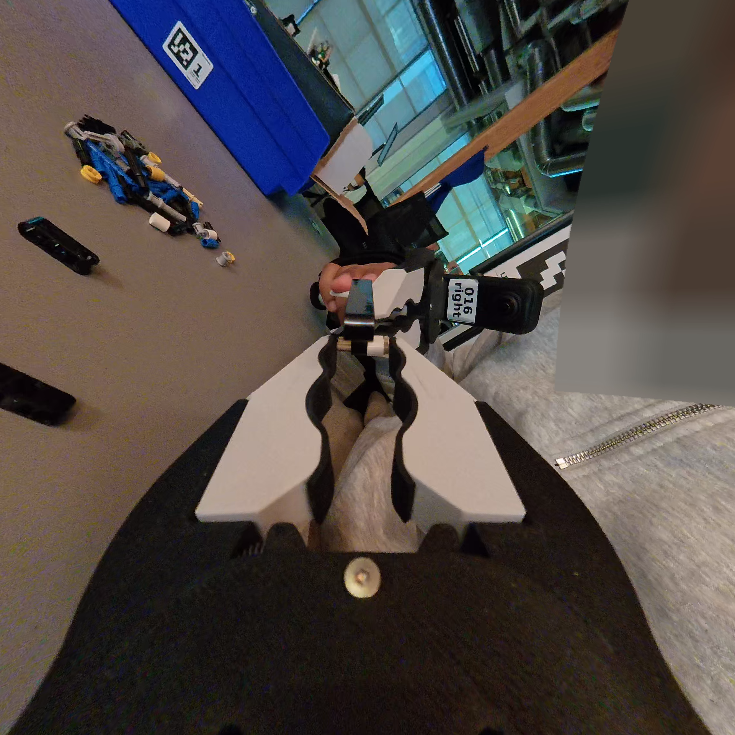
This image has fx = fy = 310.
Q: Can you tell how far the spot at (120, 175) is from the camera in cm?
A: 17.3 cm.
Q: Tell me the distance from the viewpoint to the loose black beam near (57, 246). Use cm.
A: 12.1 cm.
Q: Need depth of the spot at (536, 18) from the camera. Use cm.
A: 295.0 cm.
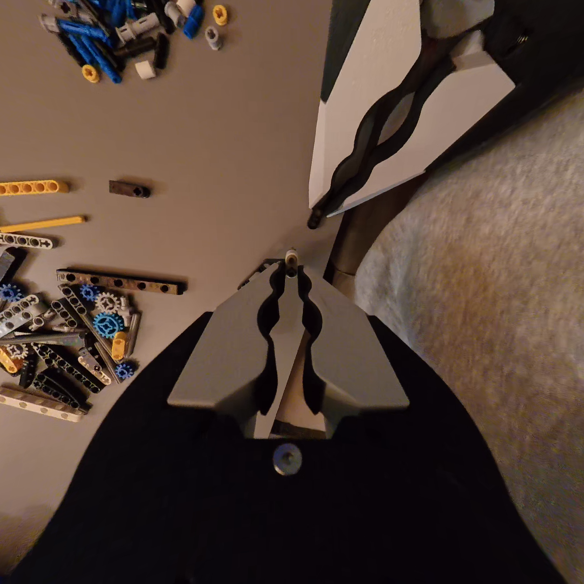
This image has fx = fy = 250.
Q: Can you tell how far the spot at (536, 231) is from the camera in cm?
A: 12.6 cm.
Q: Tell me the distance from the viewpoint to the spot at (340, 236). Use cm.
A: 18.6 cm.
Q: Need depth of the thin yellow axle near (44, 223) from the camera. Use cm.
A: 16.6 cm.
